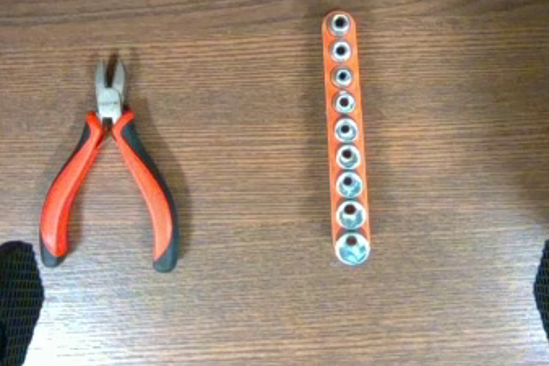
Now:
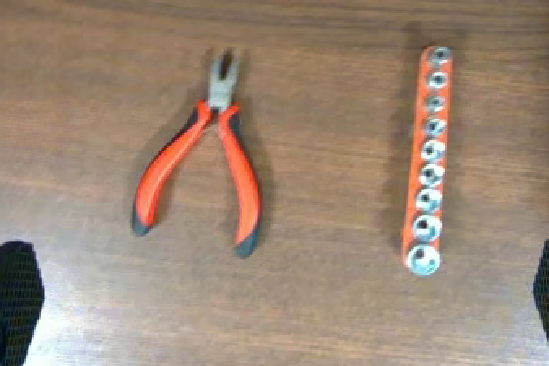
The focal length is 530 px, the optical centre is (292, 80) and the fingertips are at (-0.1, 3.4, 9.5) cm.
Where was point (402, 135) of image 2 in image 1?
[316, 115]
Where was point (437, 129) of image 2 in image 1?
[349, 105]
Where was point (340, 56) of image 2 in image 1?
[236, 37]
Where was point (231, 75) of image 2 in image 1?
[118, 80]
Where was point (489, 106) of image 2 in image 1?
[408, 67]
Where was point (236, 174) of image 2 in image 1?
[142, 186]
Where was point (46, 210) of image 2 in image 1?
out of view
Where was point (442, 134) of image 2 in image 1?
[354, 110]
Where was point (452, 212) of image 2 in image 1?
[382, 188]
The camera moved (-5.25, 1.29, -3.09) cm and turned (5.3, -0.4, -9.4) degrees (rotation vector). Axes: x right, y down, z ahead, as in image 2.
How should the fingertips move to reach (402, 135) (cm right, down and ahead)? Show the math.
In image 1: (316, 115)
Lens distortion: small
With the camera's turn undone = (316, 115) rotated by (-5.3, 0.4, 9.4) degrees = (310, 168)
Disparity in x = 310 − 402 = -92 px
Pixels from centre = 310 − 292 = 18 px
Depth = (focal length × move right − pixels from centre × move ahead) / disparity = (530 × (-5.25) − 18 × (-3.09)) / (-92) = (-2782.5 − (-55.62)) / (-92) = -2726.88 / (-92) = 29.6 cm
Right of the camera = (x − centre x) × depth / focal length = (402 − 292) × 29.6 / 530 = 6.1 cm
Down from the camera = (y − centre y) × depth / focal length = (135 − 80) × 29.6 / 530 = 3.1 cm
Offset = (right, down, depth) − fingertips = (6.1, 3.1, 29.6) − (-0.1, 3.4, 9.5) = (6.2, -0.3, 20.1) cm
Between the fingers? no
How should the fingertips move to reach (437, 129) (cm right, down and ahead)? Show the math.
In image 1: (349, 105)
Lens distortion: small
With the camera's turn undone = (349, 105) rotated by (-5.3, 0.4, 9.4) degrees = (344, 164)
Disparity in x = 344 − 437 = -93 px
Pixels from centre = 344 − 292 = 52 px
Depth = (focal length × move right − pixels from centre × move ahead) / disparity = (530 × (-5.25) − 52 × (-3.09)) / (-93) = (-2782.5 − (-160.68)) / (-93) = -2621.82 / (-93) = 28.2 cm
Right of the camera = (x − centre x) × depth / focal length = (437 − 292) × 28.2 / 530 = 7.7 cm
Down from the camera = (y − centre y) × depth / focal length = (129 − 80) × 28.2 / 530 = 2.6 cm
Offset = (right, down, depth) − fingertips = (7.7, 2.6, 28.2) − (-0.1, 3.4, 9.5) = (7.8, -0.8, 18.7) cm
Between the fingers? no
